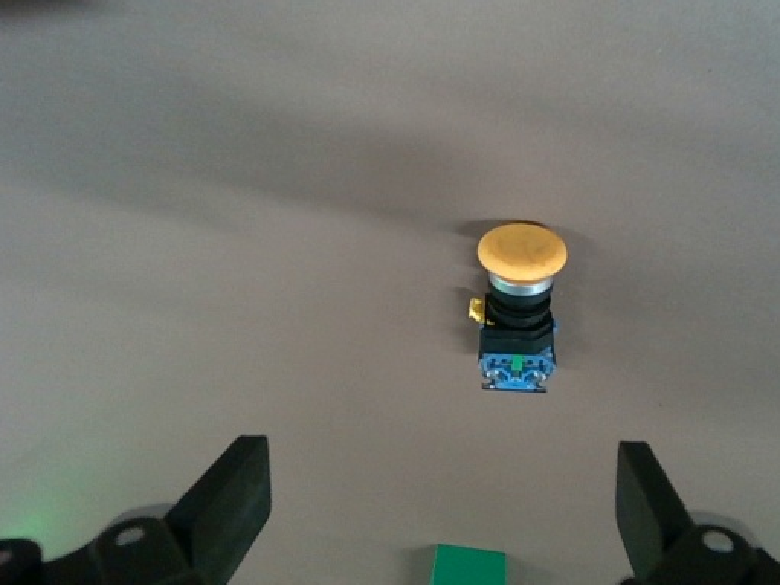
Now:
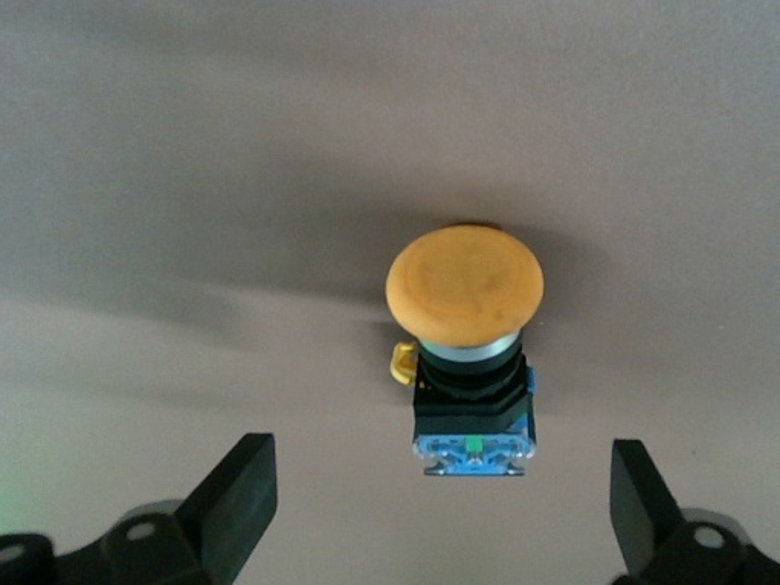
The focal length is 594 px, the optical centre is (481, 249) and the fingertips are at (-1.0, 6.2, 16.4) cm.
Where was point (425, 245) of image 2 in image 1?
[499, 231]
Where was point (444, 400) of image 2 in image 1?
[502, 328]
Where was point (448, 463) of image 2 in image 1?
[498, 380]
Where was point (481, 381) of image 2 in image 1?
[526, 312]
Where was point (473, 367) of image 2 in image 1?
[522, 301]
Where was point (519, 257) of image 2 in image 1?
[555, 240]
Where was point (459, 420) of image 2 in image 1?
[510, 341]
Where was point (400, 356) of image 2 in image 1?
[474, 305]
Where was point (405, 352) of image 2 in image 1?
[477, 304]
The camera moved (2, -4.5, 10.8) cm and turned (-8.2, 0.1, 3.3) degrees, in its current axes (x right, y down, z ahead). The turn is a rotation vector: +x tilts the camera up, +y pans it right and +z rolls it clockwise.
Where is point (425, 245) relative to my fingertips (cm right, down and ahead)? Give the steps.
Match in image 1: (499, 231)
Lens distortion: small
With the camera's turn undone = (499, 231) rotated by (8.2, -0.1, -3.3) degrees = (495, 144)
Parallax in y = 144 − 245 = -101 px
Pixels from centre = 144 − 249 = -105 px
Depth = (focal length × move down − pixels from centre × move ahead) ÷ parallax = (594 × (-4.5) − (-105) × 10.8) ÷ (-101) = (-2673 − (-1134)) ÷ (-101) = -1539 ÷ (-101) = 15.2 cm
Right of the camera = (x − centre x) × depth ÷ focal length = (425 − 481) × 15.2 ÷ 594 = -1.4 cm
Down from the camera = (y − centre y) × depth ÷ focal length = (245 − 249) × 15.2 ÷ 594 = -0.1 cm
Offset = (right, down, depth) − fingertips = (-1.4, -0.1, 15.2) − (-1.0, 6.2, 16.4) = (-0.4, -6.3, -1.2) cm
If I closed now, would that point be between the fingertips? no
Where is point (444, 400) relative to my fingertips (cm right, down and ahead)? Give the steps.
Match in image 1: (502, 328)
Lens distortion: small
With the camera's turn undone = (502, 328) rotated by (8.2, -0.1, -3.3) degrees = (503, 241)
Parallax in y = 241 − 400 = -159 px
Pixels from centre = 241 − 249 = -8 px
Depth = (focal length × move down − pixels from centre × move ahead) ÷ parallax = (594 × (-4.5) − (-8) × 10.8) ÷ (-159) = (-2673 − (-86.4)) ÷ (-159) = -2586.6 ÷ (-159) = 16.3 cm
Right of the camera = (x − centre x) × depth ÷ focal length = (444 − 481) × 16.3 ÷ 594 = -1.0 cm
Down from the camera = (y − centre y) × depth ÷ focal length = (400 − 249) × 16.3 ÷ 594 = 4.1 cm
Offset = (right, down, depth) − fingertips = (-1.0, 4.1, 16.3) − (-1.0, 6.2, 16.4) = (0.0, -2.1, -0.1) cm
If I closed now, would that point be between the fingertips? no
